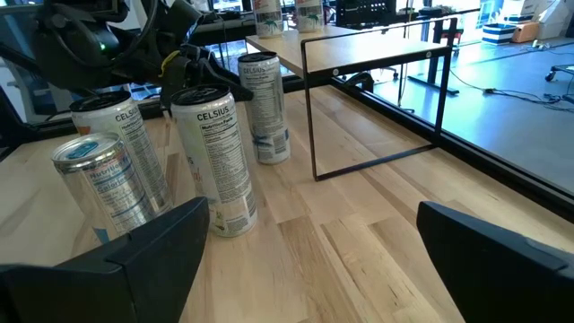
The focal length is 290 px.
Q1. is the camera less than 1.8 meters away from the point at column 482, row 54
(yes/no)
A1. No

Q2. Straight-line distance, the point at column 434, row 231 to the point at column 228, row 148? In m, please.
A2. 0.201 meters

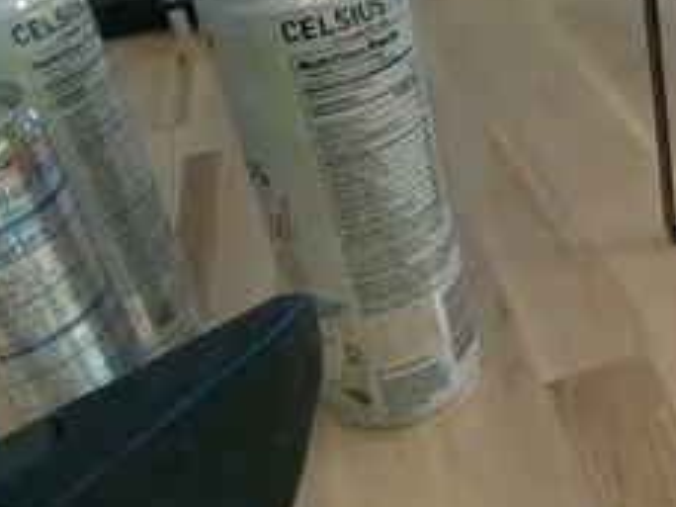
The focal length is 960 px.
Q3. is the camera less than 0.2 meters away from the point at column 638, row 484
(yes/no)
A3. No

Q4. Straight-line distance, the point at column 638, row 484 to the point at column 508, row 410? In m, please.
A4. 0.056 meters

